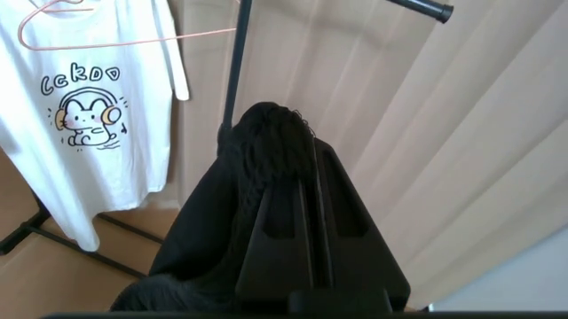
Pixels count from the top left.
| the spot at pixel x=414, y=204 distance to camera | 971 millimeters |
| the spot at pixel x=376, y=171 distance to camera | 925 millimeters |
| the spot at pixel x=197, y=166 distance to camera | 1138 millimeters |
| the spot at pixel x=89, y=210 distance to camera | 868 millimeters |
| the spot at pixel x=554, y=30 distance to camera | 578 millimeters |
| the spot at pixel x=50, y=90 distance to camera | 618 millimeters |
